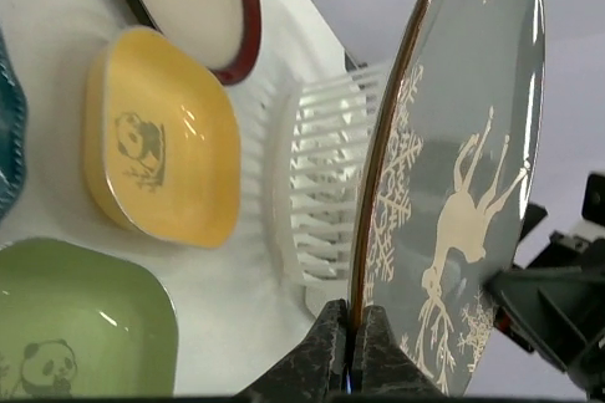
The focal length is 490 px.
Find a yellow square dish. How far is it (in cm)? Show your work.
Pixel: (163, 154)
Edge pixels: (161, 35), (161, 239)
Size in the image = 239 - 35 = 204 px
Actual size ~ 14.4 cm
Distance = focal length * actual size / size in the image = 490 * 14.4 / 204 = 34.6 cm
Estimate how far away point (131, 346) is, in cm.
32.3
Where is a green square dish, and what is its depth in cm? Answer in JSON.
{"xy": [82, 324], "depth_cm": 29.5}
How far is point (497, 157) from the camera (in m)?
0.235
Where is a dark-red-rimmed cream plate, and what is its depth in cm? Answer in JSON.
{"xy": [199, 0], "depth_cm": 43.6}
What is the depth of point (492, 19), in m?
0.190
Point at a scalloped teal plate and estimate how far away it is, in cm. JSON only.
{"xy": [10, 137], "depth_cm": 24.3}
